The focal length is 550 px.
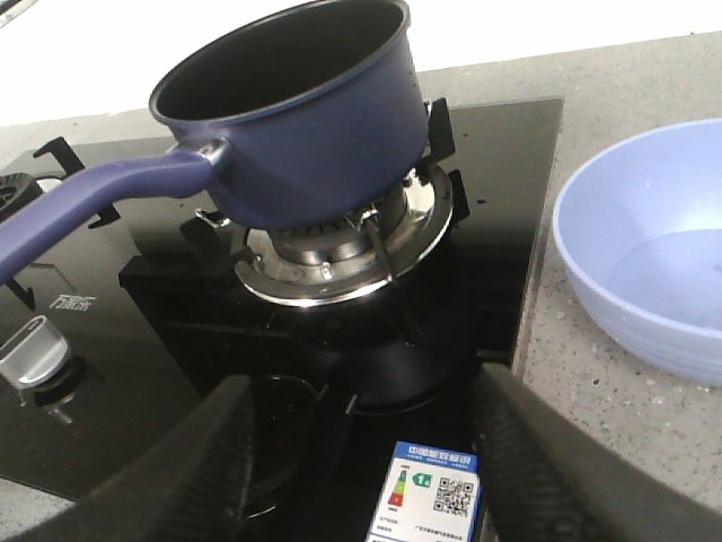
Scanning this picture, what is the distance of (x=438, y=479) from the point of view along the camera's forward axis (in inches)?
10.31

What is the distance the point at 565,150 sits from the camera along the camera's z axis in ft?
1.431

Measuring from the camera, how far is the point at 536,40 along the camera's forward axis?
566 mm

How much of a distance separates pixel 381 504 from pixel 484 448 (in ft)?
0.561

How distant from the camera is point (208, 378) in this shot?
0.355 metres

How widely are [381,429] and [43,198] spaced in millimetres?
190

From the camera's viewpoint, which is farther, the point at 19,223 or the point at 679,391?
the point at 679,391

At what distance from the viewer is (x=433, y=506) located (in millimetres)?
253

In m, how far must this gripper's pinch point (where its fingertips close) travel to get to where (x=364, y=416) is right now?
0.189

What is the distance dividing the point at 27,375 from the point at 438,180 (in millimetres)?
332

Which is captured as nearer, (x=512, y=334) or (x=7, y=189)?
(x=512, y=334)

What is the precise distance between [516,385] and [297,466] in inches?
8.35

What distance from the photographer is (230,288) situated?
1.378ft

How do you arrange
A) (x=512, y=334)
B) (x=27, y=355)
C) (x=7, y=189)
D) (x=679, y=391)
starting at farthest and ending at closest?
(x=7, y=189)
(x=27, y=355)
(x=512, y=334)
(x=679, y=391)

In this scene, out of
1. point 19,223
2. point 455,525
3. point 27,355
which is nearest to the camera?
point 19,223

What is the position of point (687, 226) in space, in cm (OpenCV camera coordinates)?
(17.7, -1.8, 30.5)

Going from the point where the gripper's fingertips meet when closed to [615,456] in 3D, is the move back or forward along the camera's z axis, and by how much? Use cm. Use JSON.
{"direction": "back", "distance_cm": 3.7}

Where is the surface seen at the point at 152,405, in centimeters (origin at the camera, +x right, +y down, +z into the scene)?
(-13.5, 9.3, 35.3)

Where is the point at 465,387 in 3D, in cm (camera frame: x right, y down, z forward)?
(5.3, 6.9, 29.5)

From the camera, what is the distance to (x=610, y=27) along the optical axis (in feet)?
1.766

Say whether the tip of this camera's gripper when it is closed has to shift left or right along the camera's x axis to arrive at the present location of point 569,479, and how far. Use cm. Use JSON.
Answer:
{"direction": "right", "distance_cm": 2.6}

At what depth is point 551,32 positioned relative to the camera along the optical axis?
21.91 inches

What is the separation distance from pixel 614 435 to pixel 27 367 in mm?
379

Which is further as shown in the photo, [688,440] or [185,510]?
[688,440]

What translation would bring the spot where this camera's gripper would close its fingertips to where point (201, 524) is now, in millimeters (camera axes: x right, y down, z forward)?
(-25, 7, -36)

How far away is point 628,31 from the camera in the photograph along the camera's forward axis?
536mm

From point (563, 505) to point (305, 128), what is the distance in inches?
9.92
